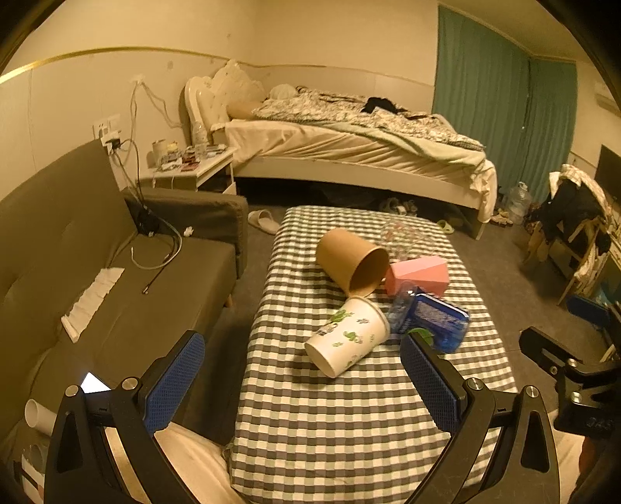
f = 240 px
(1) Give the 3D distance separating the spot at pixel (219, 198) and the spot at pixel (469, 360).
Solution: ~80.6 cm.
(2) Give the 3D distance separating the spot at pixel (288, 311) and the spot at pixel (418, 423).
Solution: ~23.1 cm.
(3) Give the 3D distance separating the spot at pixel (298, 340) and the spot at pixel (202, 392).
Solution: ~58.5 cm.
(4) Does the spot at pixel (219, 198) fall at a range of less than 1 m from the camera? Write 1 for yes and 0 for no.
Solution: 1
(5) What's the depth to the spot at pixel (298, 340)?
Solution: ~29.7 cm.
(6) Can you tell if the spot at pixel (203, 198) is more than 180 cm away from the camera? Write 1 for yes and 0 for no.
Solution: 0
